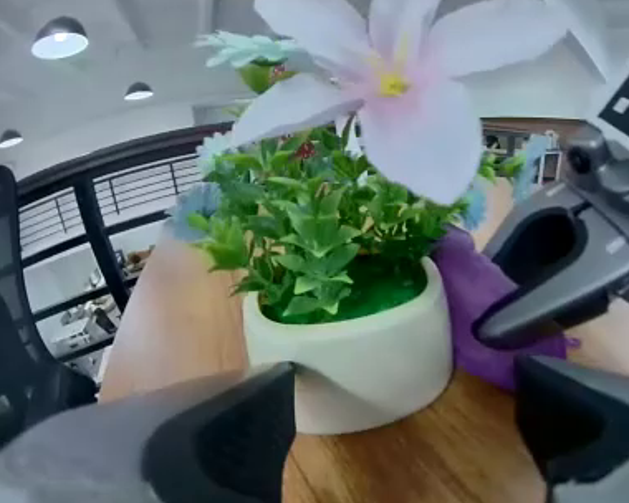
The distance from the camera to the cream pot seen at (351, 361) is 11.0 cm.
The depth of the spot at pixel (561, 285) is 8.4 cm.
Between the spot at pixel (280, 424) and the spot at pixel (197, 270), the one that lies farther from the camera is the spot at pixel (197, 270).
The cream pot seen at (351, 361) and the spot at pixel (583, 111) are 570.6 cm apart.
The spot at pixel (600, 305) has a depth from the camera of 7.0 cm.
